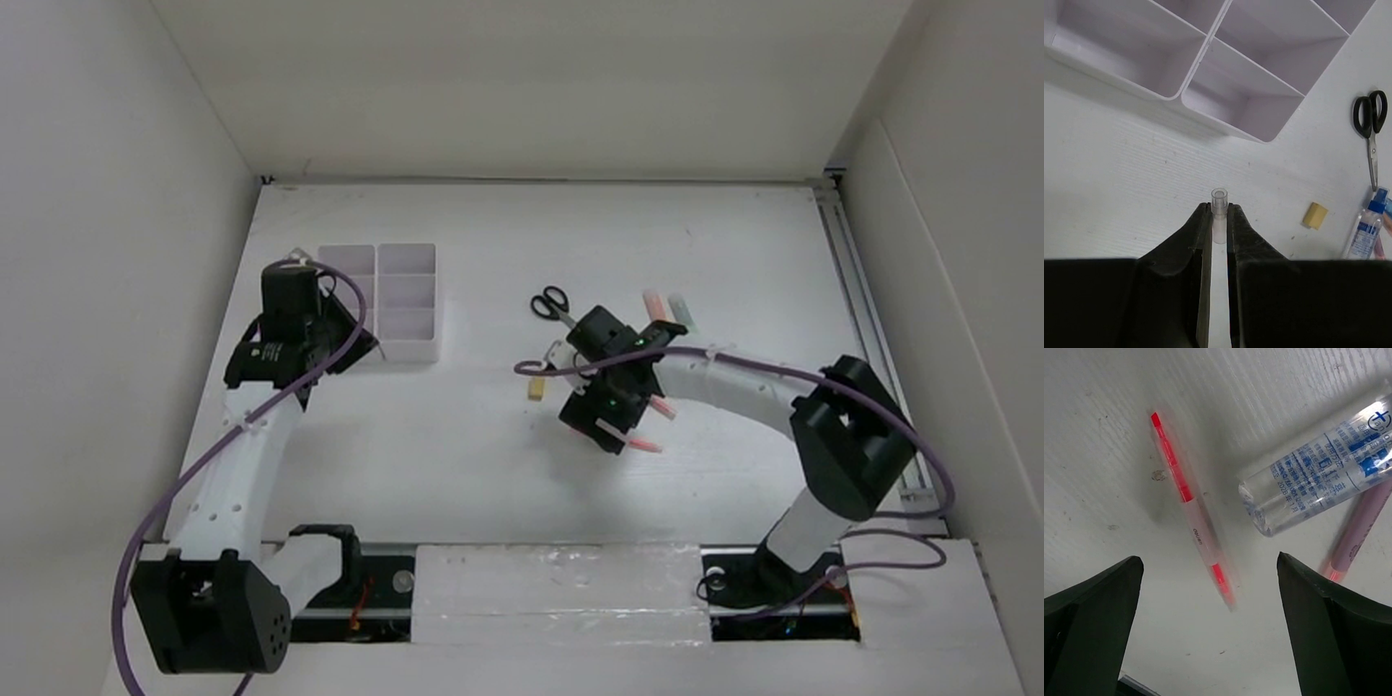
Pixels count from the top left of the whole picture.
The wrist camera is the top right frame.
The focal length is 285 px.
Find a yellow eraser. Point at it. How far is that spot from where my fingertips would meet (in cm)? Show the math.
Where the fingertips would meet: pixel (1222, 209), depth ≈ 14.9 cm
Yellow eraser: pixel (1314, 215), depth ≈ 38.5 cm
Ahead = object depth - fingertip depth = 38.5 - 14.9 = 23.6 cm
Right of the fingertips ≈ 11.7 cm
Down from the fingertips ≈ 3.5 cm
Straight-line distance = √(ahead² + right² + down²) = √(23.6² + 11.7² + 3.5²) = 26.6 cm
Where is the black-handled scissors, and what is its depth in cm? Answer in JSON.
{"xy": [1370, 123], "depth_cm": 40.2}
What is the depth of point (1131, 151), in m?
0.269
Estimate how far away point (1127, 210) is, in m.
0.279
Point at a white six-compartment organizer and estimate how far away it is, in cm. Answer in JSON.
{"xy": [1249, 116], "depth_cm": 29.6}
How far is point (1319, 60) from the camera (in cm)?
23.2
